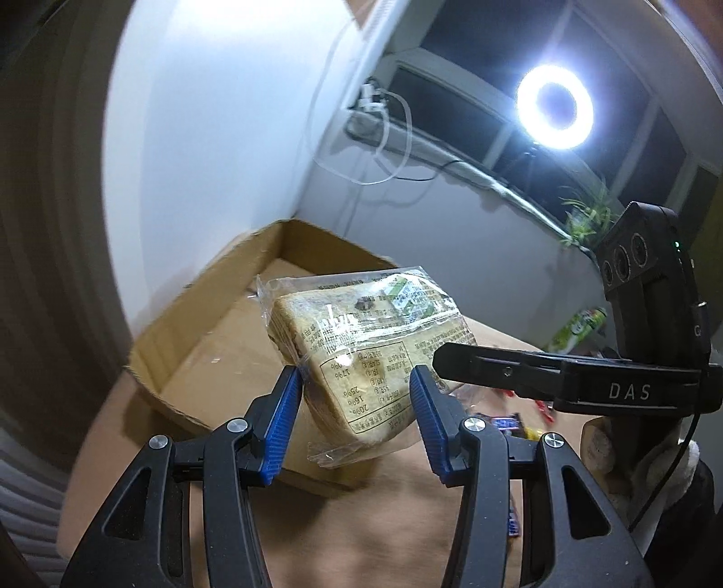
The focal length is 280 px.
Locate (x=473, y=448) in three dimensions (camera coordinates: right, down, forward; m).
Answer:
(0.033, 0.042, 0.067)

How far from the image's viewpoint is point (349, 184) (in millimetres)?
722

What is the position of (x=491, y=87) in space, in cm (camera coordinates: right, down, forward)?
(69.4, -109.9, 98.8)

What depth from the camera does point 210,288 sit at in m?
0.216

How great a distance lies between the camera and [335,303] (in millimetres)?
130

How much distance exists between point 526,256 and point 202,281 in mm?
892

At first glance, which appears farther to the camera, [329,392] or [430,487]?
[430,487]

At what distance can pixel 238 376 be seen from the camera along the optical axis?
0.214m

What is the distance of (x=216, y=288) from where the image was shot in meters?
0.225

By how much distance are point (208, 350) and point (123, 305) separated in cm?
8.7

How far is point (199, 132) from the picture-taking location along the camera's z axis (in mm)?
174

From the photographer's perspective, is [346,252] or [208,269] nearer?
[208,269]

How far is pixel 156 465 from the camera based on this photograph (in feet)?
0.165

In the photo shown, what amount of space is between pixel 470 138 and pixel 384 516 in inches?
62.43

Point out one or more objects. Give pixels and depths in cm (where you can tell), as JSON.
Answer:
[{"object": "ring light", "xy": [555, 106]}, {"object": "open cardboard box", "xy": [217, 344], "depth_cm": 22.6}, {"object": "green packet", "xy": [579, 326], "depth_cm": 84.6}]

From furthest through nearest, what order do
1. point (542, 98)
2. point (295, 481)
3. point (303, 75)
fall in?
point (542, 98), point (303, 75), point (295, 481)

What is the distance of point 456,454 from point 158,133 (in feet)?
0.765

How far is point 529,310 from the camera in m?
0.897
